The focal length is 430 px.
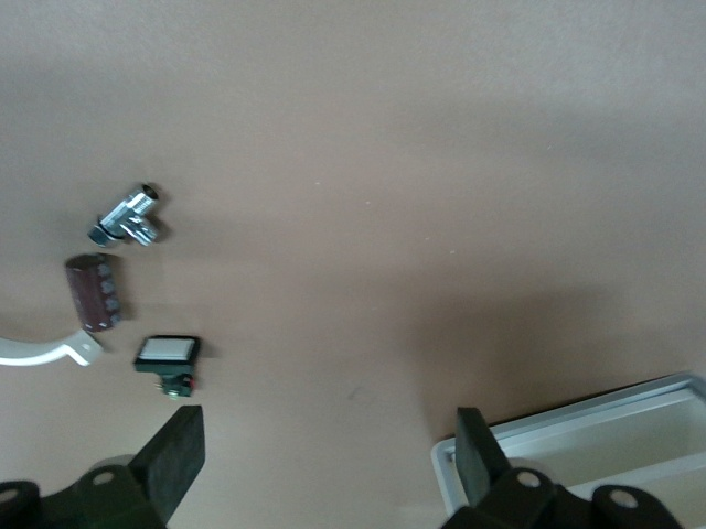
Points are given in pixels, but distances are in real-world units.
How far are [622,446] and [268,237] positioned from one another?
1.348 ft

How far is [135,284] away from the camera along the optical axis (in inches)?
14.45

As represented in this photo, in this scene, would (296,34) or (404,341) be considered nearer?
(296,34)

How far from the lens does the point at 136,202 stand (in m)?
0.318

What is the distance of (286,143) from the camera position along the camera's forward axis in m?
0.320

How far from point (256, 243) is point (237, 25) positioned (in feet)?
0.518

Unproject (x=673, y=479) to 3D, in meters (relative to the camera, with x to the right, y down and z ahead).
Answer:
(0.275, 0.183, 0.368)

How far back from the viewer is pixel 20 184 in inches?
12.82

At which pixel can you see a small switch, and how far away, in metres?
(164,359), 0.369 metres

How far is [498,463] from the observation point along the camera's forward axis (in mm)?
115

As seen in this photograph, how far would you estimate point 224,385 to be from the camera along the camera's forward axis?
0.419 metres

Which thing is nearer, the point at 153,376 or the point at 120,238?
the point at 120,238

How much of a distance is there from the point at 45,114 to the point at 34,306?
0.171 metres

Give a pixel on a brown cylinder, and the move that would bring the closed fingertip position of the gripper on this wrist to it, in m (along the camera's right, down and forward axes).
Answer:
[92, 293], offset (-0.204, -0.042, 0.179)

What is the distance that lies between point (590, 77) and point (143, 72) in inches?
12.51

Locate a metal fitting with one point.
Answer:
(127, 216)

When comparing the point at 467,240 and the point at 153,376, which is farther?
the point at 153,376

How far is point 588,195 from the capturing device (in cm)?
34.7

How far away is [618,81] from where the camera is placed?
309mm

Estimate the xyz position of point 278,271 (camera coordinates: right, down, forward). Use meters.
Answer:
(-0.067, 0.002, 0.367)
